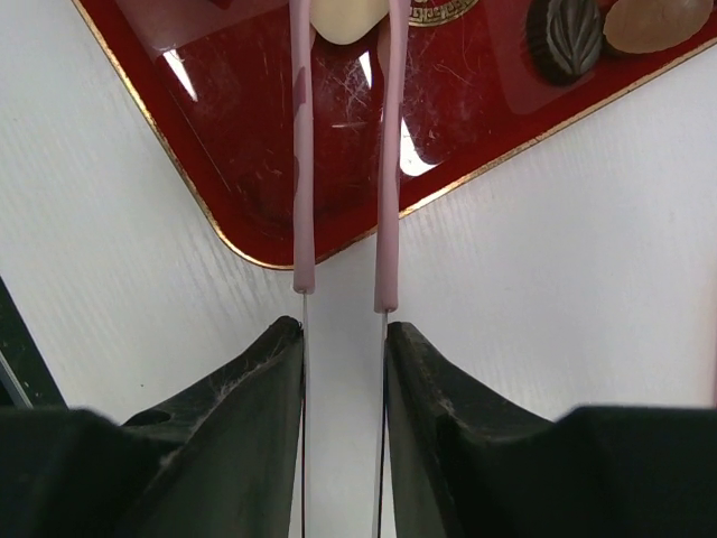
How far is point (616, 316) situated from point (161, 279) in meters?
0.20

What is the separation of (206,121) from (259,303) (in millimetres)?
77

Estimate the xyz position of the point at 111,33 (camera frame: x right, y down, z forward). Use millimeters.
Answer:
(-90, -86, 172)

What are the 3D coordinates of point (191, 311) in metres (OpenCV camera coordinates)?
(-0.072, 0.018, 0.208)

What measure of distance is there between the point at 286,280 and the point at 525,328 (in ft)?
0.35

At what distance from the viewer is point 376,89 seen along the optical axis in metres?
0.19

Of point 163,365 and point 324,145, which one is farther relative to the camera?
point 163,365

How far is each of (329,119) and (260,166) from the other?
3.3cm

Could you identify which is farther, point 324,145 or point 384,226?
point 324,145

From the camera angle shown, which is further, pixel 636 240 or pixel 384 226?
pixel 636 240

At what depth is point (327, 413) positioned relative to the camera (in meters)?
0.22

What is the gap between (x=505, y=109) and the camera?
19.1cm

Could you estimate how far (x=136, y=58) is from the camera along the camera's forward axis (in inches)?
6.99

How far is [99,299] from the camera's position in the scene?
0.674ft

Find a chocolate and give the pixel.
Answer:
[346,20]

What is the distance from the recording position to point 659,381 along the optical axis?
8.74 inches

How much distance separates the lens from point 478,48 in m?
0.19

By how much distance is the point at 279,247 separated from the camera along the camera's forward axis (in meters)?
0.20
